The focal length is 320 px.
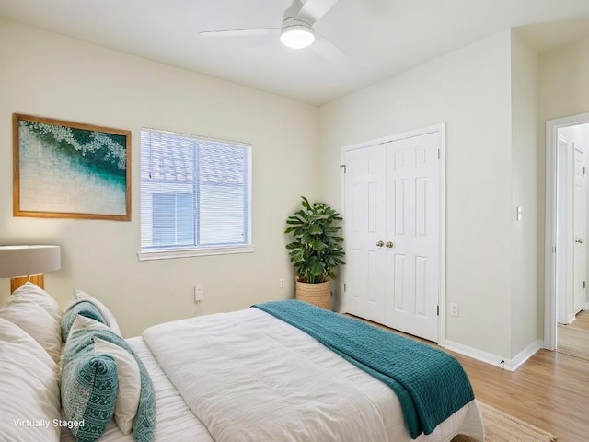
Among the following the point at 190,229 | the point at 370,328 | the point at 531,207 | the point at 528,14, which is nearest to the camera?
the point at 370,328

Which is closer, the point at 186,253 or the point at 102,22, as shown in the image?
the point at 102,22

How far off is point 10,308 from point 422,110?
139 inches

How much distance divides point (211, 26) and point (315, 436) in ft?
9.30

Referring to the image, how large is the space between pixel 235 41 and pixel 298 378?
2.71m

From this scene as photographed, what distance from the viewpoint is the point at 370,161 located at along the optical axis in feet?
12.6

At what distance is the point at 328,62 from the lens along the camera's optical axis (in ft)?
10.5

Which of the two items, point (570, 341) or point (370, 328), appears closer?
point (370, 328)

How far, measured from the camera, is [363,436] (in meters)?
1.22

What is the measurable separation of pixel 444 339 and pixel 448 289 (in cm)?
49

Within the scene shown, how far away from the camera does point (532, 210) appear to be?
2977mm

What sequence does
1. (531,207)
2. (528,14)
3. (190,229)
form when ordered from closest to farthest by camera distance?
(528,14)
(531,207)
(190,229)

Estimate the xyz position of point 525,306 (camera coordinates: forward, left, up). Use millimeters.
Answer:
(2879, -2059, -760)

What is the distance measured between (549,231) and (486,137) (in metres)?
1.11

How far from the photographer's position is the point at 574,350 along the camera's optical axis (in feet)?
9.84

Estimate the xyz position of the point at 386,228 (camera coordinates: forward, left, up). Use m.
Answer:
(3.67, -1.04, -0.09)

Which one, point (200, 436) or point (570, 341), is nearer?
point (200, 436)

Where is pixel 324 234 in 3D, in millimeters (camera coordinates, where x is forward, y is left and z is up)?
(4145, -385, -172)

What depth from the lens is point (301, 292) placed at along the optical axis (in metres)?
4.03

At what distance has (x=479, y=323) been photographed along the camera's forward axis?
287 cm

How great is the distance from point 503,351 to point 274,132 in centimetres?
330

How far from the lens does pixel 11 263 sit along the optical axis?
211cm

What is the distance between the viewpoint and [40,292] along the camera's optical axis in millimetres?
1841
